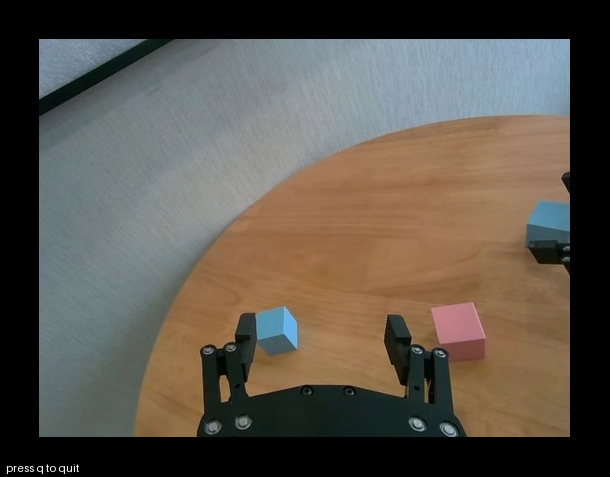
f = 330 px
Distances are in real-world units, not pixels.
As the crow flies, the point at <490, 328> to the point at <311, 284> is 0.172 meters.
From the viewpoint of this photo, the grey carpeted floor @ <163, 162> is 0.422 meters away.
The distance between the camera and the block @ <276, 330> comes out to 0.290 meters.
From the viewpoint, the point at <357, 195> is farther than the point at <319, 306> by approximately 0.100 meters.
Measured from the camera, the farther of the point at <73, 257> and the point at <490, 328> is the point at <73, 257>.
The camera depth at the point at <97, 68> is 0.323 meters.
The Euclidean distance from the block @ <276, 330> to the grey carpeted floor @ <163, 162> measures 0.273 meters.
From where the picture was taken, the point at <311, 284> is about 0.354 meters away.
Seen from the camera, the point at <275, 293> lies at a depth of 0.365 meters.
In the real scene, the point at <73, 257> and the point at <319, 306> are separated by 0.316 meters, point to point.
